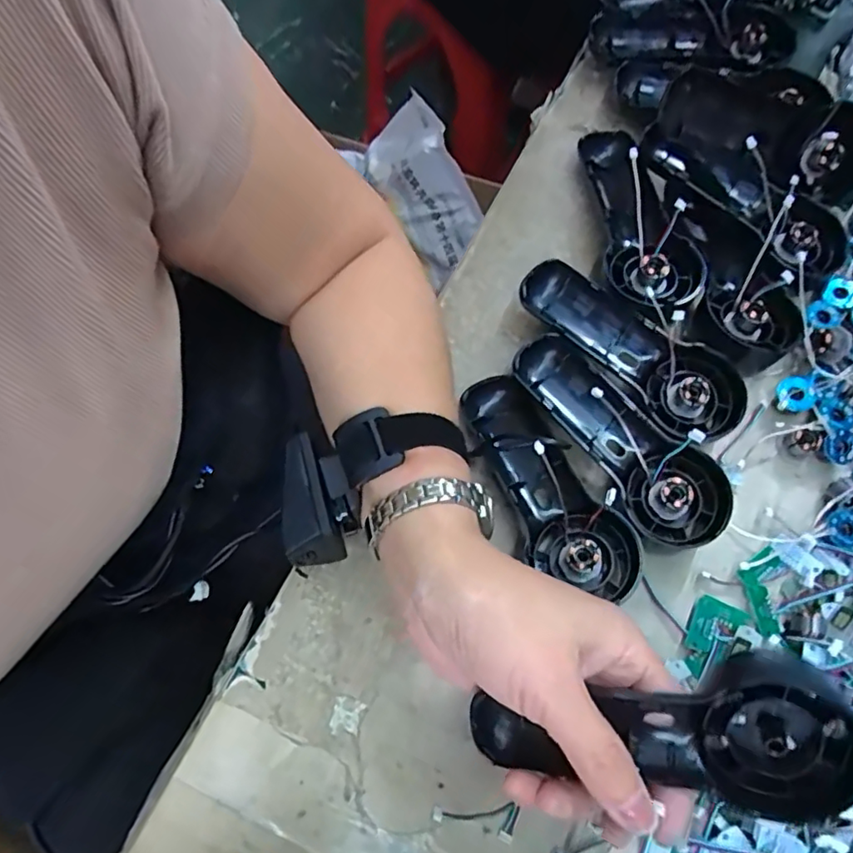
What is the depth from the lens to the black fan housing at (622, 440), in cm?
34.3
